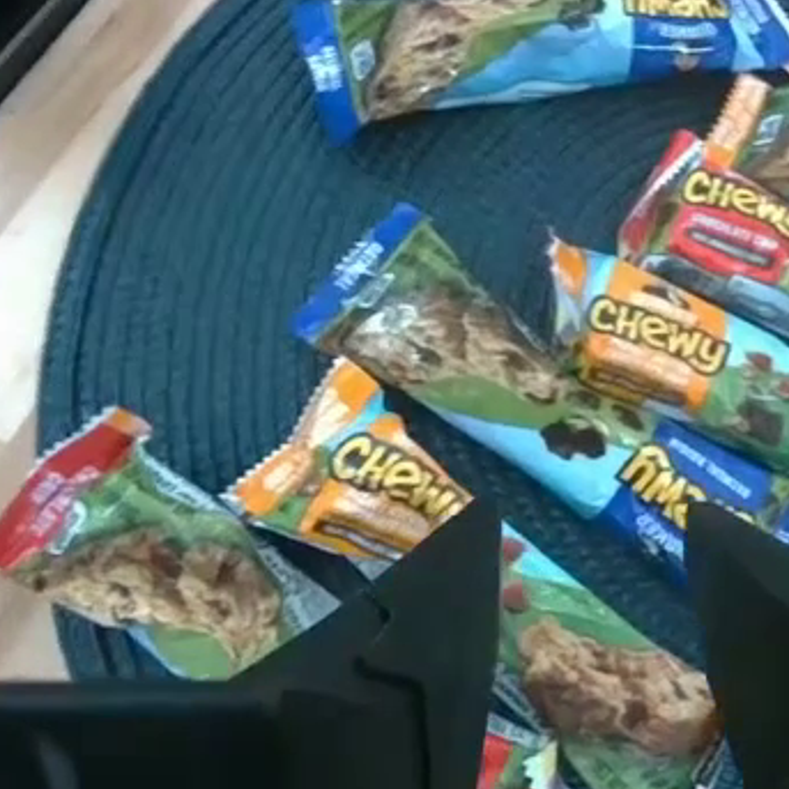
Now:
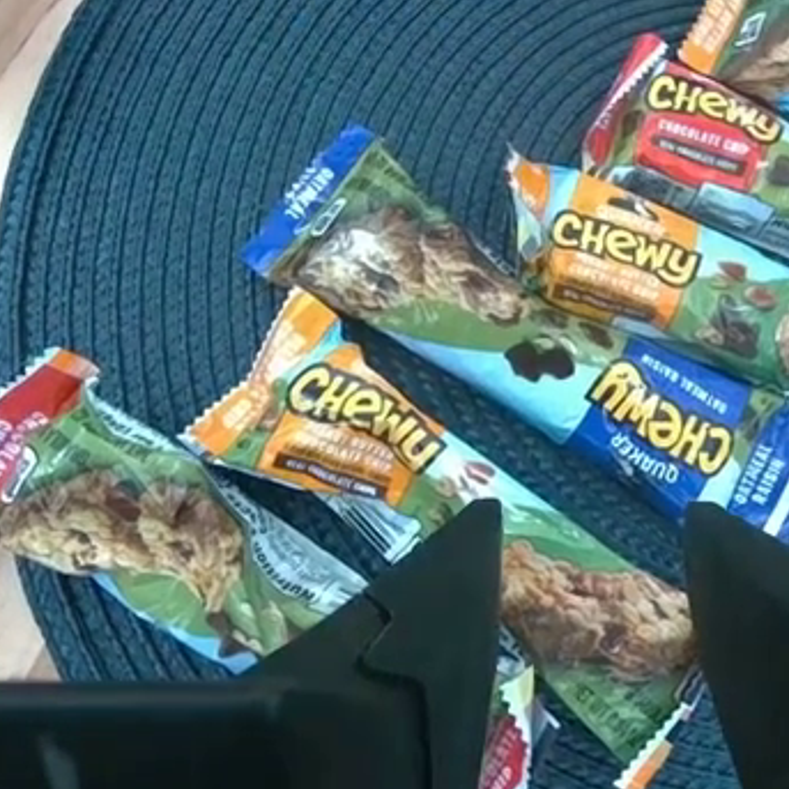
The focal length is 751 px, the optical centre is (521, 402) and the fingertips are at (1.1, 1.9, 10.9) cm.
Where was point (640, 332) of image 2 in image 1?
[669, 415]
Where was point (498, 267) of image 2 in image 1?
[534, 346]
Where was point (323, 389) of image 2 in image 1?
[364, 459]
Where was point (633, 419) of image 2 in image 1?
[660, 501]
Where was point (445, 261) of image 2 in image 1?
[486, 339]
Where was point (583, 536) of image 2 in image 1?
[607, 613]
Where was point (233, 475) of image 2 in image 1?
[271, 536]
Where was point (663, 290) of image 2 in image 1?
[693, 378]
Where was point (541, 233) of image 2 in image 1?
[579, 317]
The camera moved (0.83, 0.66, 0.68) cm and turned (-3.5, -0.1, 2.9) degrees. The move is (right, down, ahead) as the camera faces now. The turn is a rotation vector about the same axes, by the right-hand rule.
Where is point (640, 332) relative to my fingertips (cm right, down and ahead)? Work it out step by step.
In image 1: (669, 415)
Lens distortion: small
Without the rotation = (669, 415) rotated by (3.5, 0.1, -2.9) degrees = (670, 362)
Shift in x = 670 - 640 = 30 px
Pixels from centre = 670 - 521 = 149 px
Depth = (focal length × move right - pixels from centre × move ahead) / shift = (751 × 0.83 - 149 × 0.68) / 30 = (623.33 - 101.32) / 30 = 522.01 / 30 = 17.4 cm
Right of the camera = (x - centre x) × depth / focal length = (640 - 521) × 17.4 / 751 = 2.8 cm
Down from the camera = (y - centre y) × depth / focal length = (332 - 402) × 17.4 / 751 = -1.6 cm
From the fingertips = (right, down, depth) - fingertips = (2.8, -1.6, 17.4) - (1.1, 1.9, 10.9) = (1.7, -3.5, 6.5) cm
If I closed now, would that point be between the fingertips? no
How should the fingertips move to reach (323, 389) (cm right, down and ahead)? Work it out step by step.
In image 1: (364, 459)
Lens distortion: small
Without the rotation = (364, 459) rotated by (3.5, 0.1, -2.9) degrees = (368, 421)
Shift in x = 368 - 323 = 45 px
Pixels from centre = 368 - 521 = -153 px
Depth = (focal length × move right - pixels from centre × move ahead) / shift = (751 × 0.83 - (-153) × 0.68) / 45 = (623.33 - (-104.04)) / 45 = 727.37 / 45 = 16.2 cm
Right of the camera = (x - centre x) × depth / focal length = (323 - 521) × 16.2 / 751 = -4.3 cm
Down from the camera = (y - centre y) × depth / focal length = (389 - 402) × 16.2 / 751 = -0.3 cm
From the fingertips = (right, down, depth) - fingertips = (-4.3, -0.3, 16.2) - (1.1, 1.9, 10.9) = (-5.4, -2.2, 5.3) cm
If I closed now, would that point be between the fingertips? no
